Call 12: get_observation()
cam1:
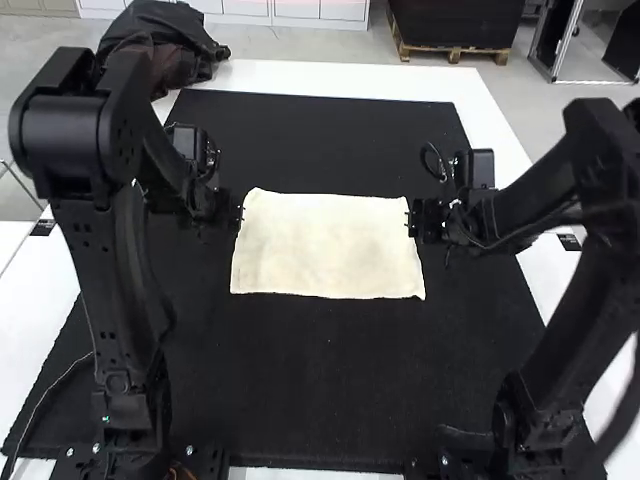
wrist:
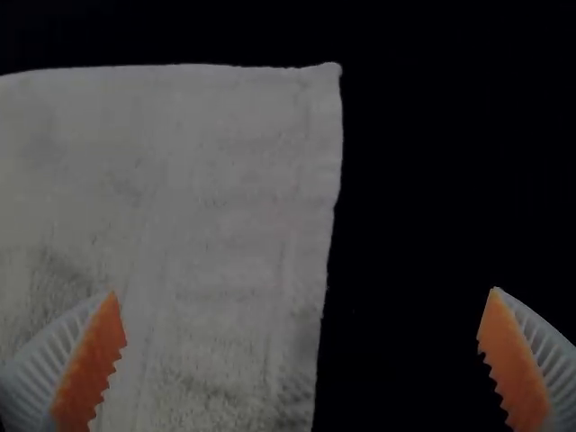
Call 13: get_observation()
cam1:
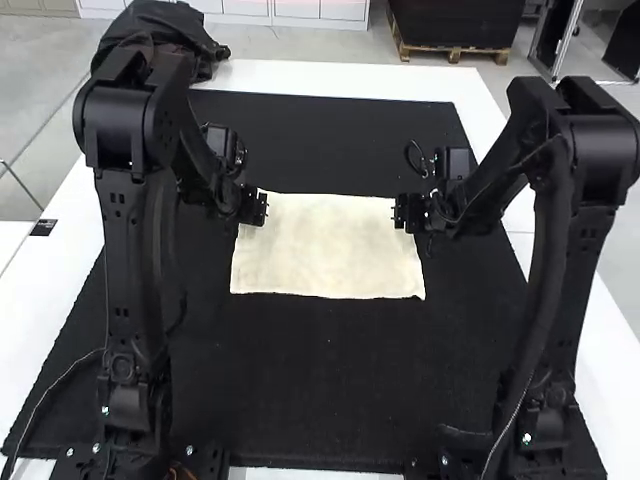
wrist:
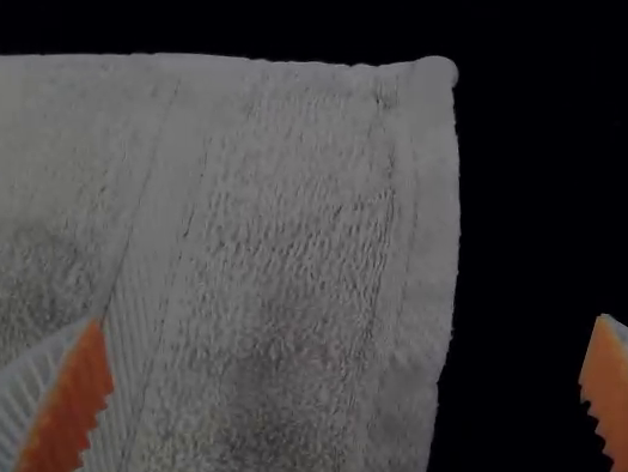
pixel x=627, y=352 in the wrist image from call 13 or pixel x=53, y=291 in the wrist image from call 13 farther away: Pixel x=53, y=291 in the wrist image from call 13.
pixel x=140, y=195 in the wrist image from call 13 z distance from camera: 17.4 cm.
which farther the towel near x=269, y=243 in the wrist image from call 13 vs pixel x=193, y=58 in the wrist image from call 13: Pixel x=193, y=58 in the wrist image from call 13.
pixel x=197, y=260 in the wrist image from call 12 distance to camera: 20.7 cm.
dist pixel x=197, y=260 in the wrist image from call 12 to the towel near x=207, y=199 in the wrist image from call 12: 3.0 cm.
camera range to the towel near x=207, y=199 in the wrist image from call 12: 22.1 cm.
